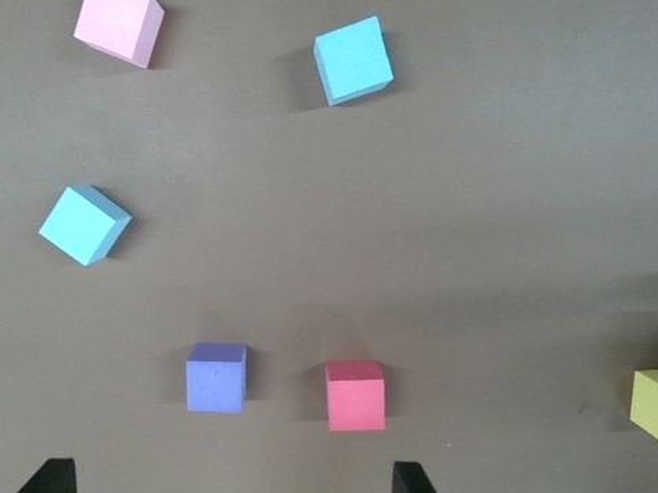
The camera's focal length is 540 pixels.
1. Which would be the incorrect pick if the instruction was 'take the one on the left in this view', the purple cube at [216, 374] or the red block at [355, 395]?
[A] the red block
[B] the purple cube
A
2. If this image were shown on a transparent display and viewed from its back, is the red block at [355, 395] to the left or right of the purple cube at [216, 374]?
[A] left
[B] right
A
